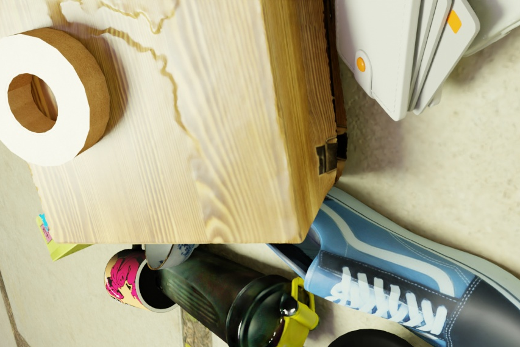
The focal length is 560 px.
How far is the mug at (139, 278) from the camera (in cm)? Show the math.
Opposite edges: (124, 249), (161, 312)
Real size ≈ 10.2 cm
Apparent size = sqrt((161 - 124)^2 + (312 - 249)^2) = 73 px
Depth = focal length * real size / apparent size = 560 * 10.2 / 73 = 78.2 cm
